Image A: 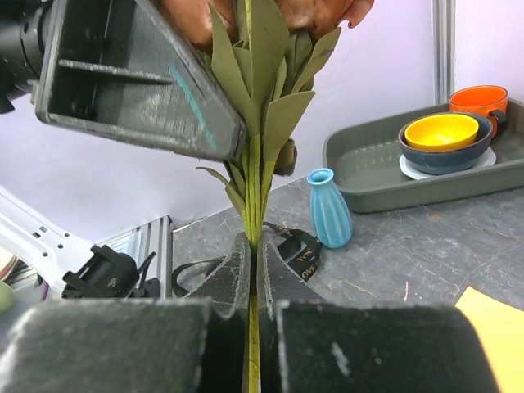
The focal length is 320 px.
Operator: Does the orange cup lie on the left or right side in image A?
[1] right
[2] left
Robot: 1
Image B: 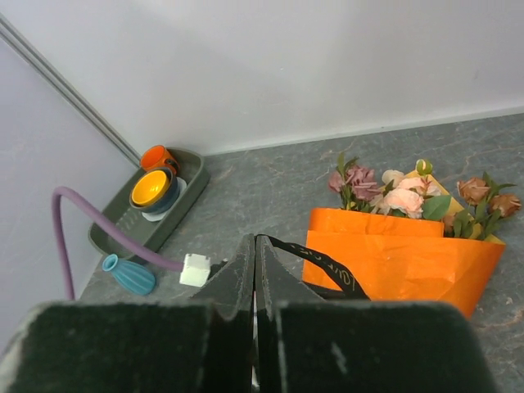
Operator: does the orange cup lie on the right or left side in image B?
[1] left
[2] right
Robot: 1
